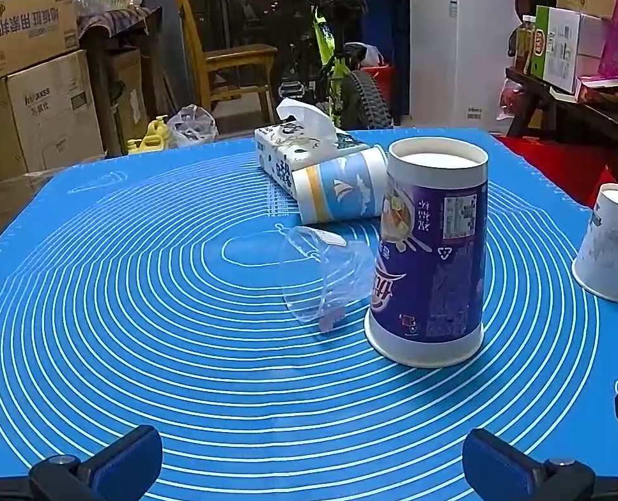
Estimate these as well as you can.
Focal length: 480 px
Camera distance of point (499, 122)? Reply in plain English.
Point (499, 122) sits about 4.8 feet away.
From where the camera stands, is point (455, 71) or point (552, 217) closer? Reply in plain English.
Going with point (552, 217).
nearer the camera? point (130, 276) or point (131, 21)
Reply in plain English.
Point (130, 276), it seems.
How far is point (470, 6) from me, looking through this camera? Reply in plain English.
I'd say 4.5 feet.
